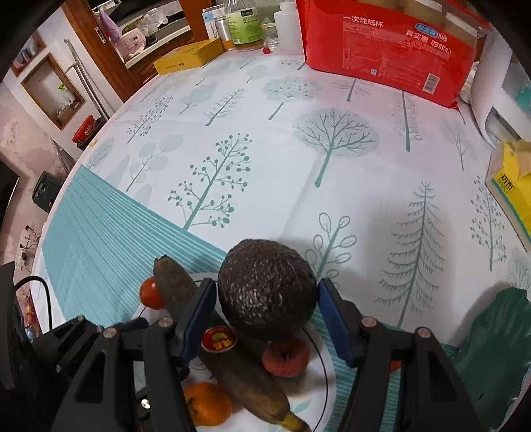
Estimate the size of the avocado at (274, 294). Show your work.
Physical size ~ 5.8 cm
Edges: (220, 267), (312, 313)
Apparent size = sqrt((312 - 220)**2 + (313 - 267)**2) = 103 px
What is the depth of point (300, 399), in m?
0.113
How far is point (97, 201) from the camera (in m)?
0.231
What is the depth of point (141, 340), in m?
0.062
